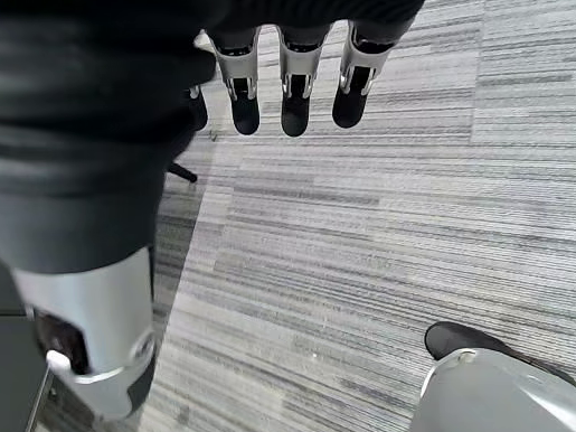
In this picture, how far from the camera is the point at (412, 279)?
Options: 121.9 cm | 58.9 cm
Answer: 58.9 cm
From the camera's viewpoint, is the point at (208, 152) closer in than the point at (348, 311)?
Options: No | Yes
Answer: No
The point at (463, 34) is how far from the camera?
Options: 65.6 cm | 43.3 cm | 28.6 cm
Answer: 65.6 cm
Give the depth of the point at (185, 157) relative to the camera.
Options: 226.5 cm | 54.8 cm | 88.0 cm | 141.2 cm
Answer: 88.0 cm
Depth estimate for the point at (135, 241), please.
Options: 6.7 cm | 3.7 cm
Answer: 6.7 cm
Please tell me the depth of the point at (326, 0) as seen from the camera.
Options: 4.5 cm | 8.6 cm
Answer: 8.6 cm
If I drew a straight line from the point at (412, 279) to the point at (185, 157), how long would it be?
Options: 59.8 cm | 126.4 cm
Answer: 59.8 cm
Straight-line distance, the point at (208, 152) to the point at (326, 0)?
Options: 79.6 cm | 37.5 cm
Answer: 79.6 cm
